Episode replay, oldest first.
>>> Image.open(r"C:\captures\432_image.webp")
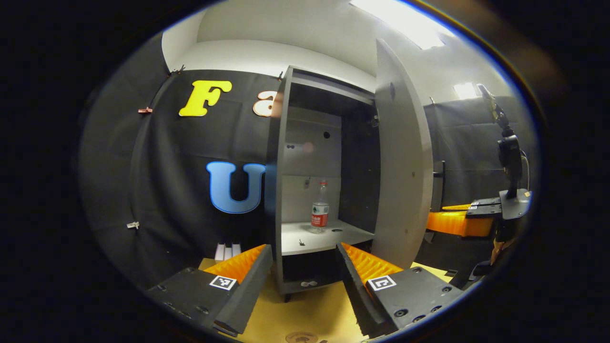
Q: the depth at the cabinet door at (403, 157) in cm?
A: 38.9 cm
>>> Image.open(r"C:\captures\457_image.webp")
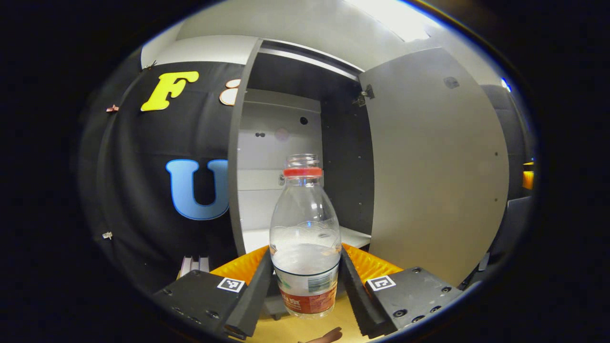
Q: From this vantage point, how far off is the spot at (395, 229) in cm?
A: 31.8 cm
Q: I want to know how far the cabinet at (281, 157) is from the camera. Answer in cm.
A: 57.2 cm
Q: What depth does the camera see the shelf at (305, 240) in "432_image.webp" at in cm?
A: 45.6 cm
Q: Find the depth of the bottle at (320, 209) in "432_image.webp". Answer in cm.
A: 54.8 cm
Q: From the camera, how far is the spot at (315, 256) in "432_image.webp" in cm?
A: 63.2 cm
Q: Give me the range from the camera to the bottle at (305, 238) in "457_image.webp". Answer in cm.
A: 10.3 cm
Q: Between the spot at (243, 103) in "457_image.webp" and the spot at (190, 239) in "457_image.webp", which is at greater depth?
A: the spot at (190, 239) in "457_image.webp"
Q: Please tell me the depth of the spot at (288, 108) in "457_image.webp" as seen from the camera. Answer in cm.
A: 58.6 cm
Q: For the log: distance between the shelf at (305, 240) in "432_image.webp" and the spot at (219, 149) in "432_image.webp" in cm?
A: 64.0 cm
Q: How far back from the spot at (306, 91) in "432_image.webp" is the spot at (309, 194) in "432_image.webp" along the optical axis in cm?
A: 24.2 cm
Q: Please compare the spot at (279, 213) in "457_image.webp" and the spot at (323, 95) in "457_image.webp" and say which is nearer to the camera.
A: the spot at (279, 213) in "457_image.webp"
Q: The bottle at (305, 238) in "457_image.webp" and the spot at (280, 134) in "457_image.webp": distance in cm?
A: 52.8 cm
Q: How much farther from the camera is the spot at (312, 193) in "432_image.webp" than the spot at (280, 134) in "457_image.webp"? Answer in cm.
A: 14.0 cm
